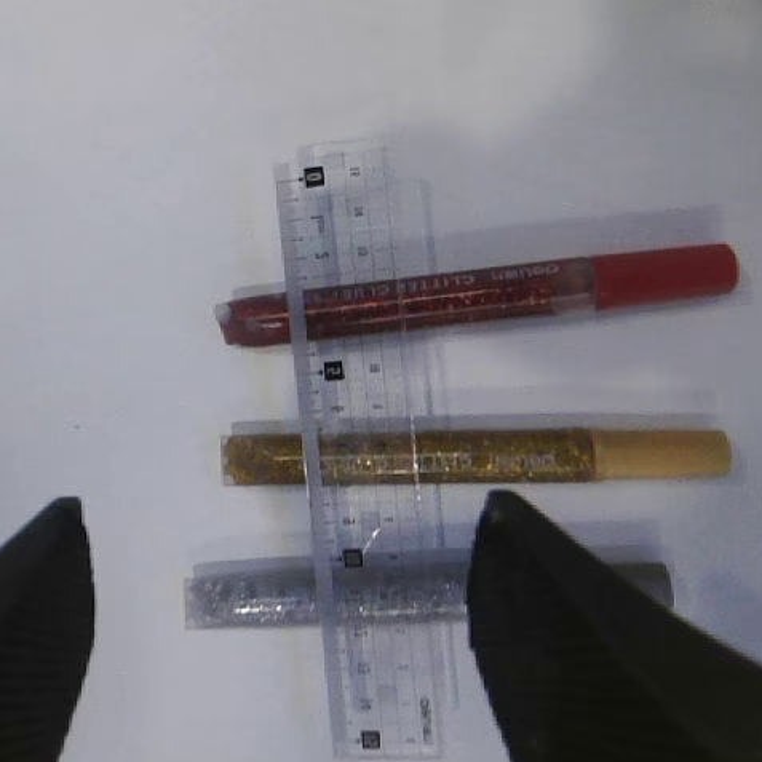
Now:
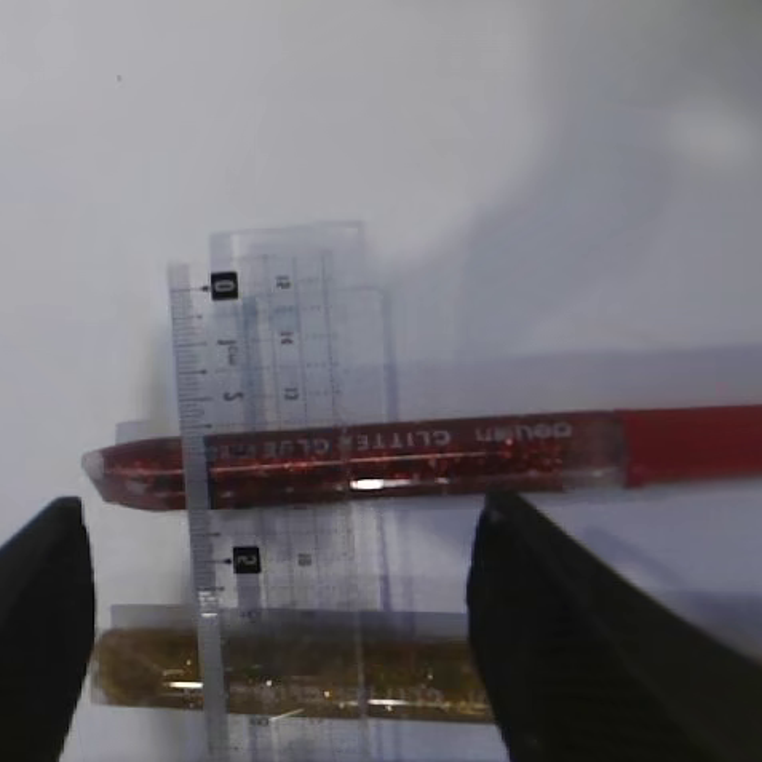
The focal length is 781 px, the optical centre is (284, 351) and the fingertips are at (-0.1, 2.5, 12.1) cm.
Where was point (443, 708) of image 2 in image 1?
[471, 471]
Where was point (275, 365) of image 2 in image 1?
[351, 231]
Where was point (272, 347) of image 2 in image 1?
[348, 219]
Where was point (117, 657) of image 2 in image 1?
[241, 450]
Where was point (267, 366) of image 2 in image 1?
[345, 232]
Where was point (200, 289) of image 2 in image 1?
[297, 180]
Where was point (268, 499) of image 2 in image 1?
[348, 328]
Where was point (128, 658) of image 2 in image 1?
[250, 450]
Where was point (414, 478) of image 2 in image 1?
[449, 308]
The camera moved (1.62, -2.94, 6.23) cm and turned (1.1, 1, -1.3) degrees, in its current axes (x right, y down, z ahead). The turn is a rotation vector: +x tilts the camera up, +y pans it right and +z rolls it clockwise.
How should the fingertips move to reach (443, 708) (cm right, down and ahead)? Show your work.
Same point in image 1: (471, 471)
Lens distortion: small
Corrected for the turn = (471, 471) rotated by (-1.1, -1, 1.3) degrees = (454, 490)
Disparity in y = 490 − 708 = -218 px
Pixels from centre = 490 − 351 = 139 px
Depth = (focal length × move down − pixels from centre × move ahead) / disparity = (781 × (-2.94) − 139 × 6.23) / (-218) = (-2296.14 − 865.97) / (-218) = -3162.11 / (-218) = 14.5 cm
Right of the camera = (x − centre x) × depth / focal length = (443 − 284) × 14.5 / 781 = 3.0 cm
Down from the camera = (y − centre y) × depth / focal length = (708 − 351) × 14.5 / 781 = 6.6 cm
Offset = (right, down, depth) − fingertips = (3.0, 6.6, 14.5) − (-0.1, 2.5, 12.1) = (3.1, 4.1, 2.4) cm
Is that point where the fingertips would close? no
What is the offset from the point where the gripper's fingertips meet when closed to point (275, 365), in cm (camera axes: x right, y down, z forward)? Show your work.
Same point in image 1: (351, 231)
Lens distortion: small
Corrected for the turn = (351, 231) rotated by (-1.1, -1, 1.3) degrees = (340, 248)
Disparity in y = 248 − 365 = -117 px
Pixels from centre = 248 − 351 = -103 px
Depth = (focal length × move down − pixels from centre × move ahead) / disparity = (781 × (-2.94) − (-103) × 6.23) / (-117) = (-2296.14 − (-641.69)) / (-117) = -1654.45 / (-117) = 14.1 cm
Right of the camera = (x − centre x) × depth / focal length = (275 − 284) × 14.1 / 781 = -0.2 cm
Down from the camera = (y − centre y) × depth / focal length = (365 − 351) × 14.1 / 781 = 0.3 cm
Offset = (right, down, depth) − fingertips = (-0.2, 0.3, 14.1) − (-0.1, 2.5, 12.1) = (-0.1, -2.2, 2.0) cm
Is that point where the fingertips would close? no
